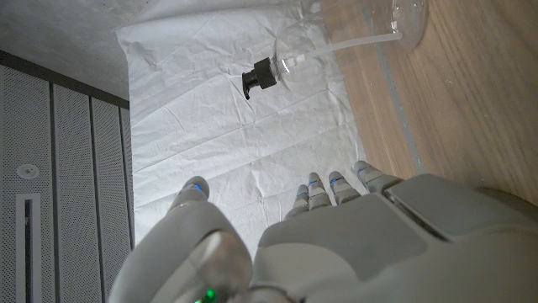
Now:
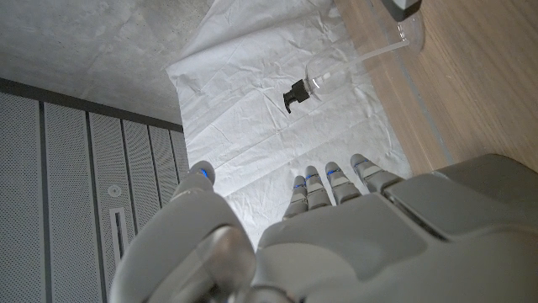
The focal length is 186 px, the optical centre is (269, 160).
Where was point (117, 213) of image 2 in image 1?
[28, 200]
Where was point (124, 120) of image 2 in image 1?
[56, 85]
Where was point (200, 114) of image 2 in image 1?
[153, 92]
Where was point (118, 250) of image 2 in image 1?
[24, 246]
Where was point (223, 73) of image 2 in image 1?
[186, 49]
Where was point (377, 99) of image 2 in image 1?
[349, 108]
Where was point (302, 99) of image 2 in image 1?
[266, 85]
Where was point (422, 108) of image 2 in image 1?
[401, 122]
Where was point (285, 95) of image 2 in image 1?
[245, 75]
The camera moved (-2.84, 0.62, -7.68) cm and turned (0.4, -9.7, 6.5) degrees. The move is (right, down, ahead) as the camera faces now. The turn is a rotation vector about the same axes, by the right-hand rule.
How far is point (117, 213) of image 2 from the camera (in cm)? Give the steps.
Match in image 1: (28, 200)
Lens distortion: small
Corrected for the turn = (28, 200) rotated by (-0.4, 9.7, -6.5) degrees = (102, 215)
Parallax in x = 102 - 117 = -15 px
Pixels from centre = 102 - 269 = -167 px
Depth = (focal length * move right - pixels from centre * move ahead) / parallax = (186 * (-2.84) - (-167) * (-7.68)) / (-15) = (-528.24 - 1282.56) / (-15) = -1810.8 / (-15) = 120.7 cm
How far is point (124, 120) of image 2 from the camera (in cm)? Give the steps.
Match in image 1: (56, 85)
Lens distortion: small, but non-square pixels can throw off triangulation
Depth ≈ 148.0 cm
